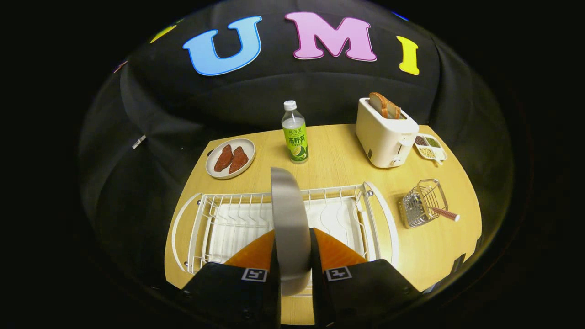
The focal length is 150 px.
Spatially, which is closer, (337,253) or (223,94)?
(337,253)

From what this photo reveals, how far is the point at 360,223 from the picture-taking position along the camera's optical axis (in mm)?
289

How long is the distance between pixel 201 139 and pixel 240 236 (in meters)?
0.592

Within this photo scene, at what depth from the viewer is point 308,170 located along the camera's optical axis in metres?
0.436

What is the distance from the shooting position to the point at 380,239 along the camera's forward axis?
0.856ft

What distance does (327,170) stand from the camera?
1.405ft

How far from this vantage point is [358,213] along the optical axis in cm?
31.9

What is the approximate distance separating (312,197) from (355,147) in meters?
0.261

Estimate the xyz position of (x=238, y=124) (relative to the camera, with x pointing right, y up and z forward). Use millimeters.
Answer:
(-259, 234, 596)

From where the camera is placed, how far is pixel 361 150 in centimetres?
46.9

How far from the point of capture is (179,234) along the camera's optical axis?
0.304 metres

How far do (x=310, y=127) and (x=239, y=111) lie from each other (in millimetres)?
307

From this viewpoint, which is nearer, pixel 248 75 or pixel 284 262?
pixel 284 262

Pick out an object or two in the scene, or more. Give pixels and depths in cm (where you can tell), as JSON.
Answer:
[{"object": "green label", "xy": [295, 135], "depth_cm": 36.5}, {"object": "white wire dish rack", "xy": [219, 219]}, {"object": "wooden table", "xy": [337, 160], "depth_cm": 45.1}, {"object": "small wire basket", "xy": [422, 203]}, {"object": "grey plate", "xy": [288, 214]}]

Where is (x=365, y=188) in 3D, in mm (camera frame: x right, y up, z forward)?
(136, -40, 274)

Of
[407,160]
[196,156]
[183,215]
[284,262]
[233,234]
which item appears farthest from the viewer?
[196,156]

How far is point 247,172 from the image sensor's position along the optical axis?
0.456 meters

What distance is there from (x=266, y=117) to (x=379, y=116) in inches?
17.49
